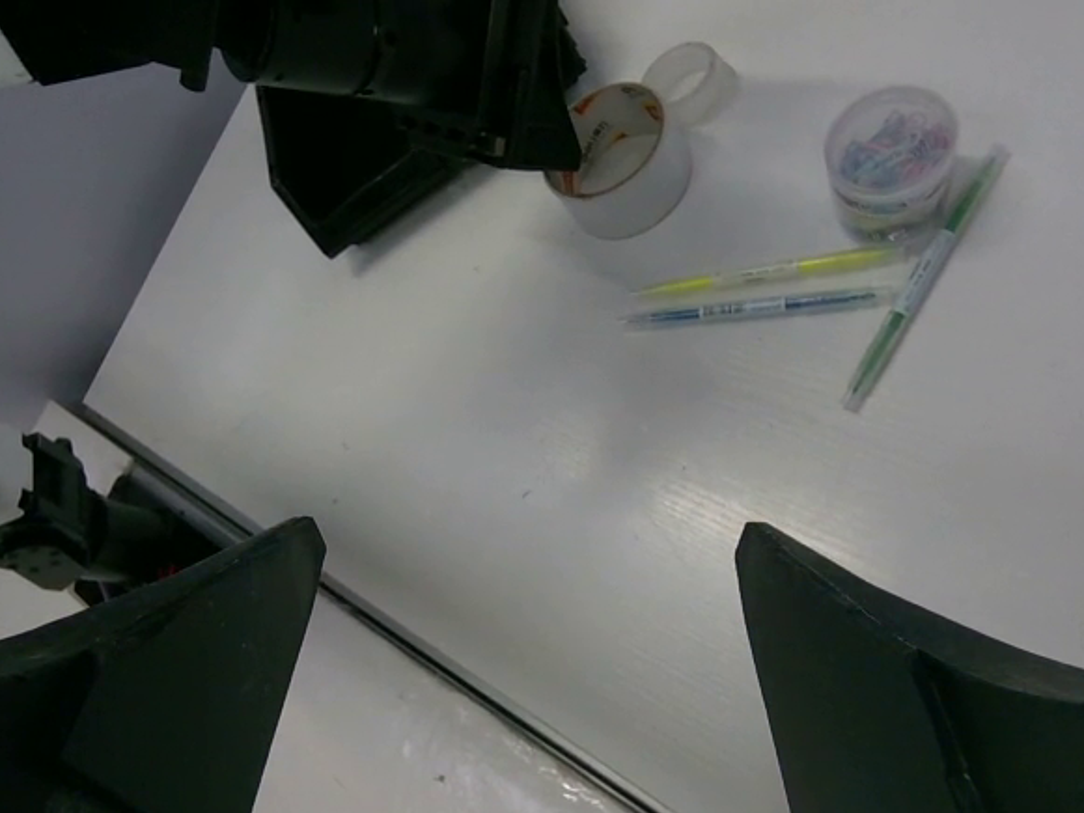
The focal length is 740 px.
| the tape roll at [631, 181] breadth | 78 mm. |
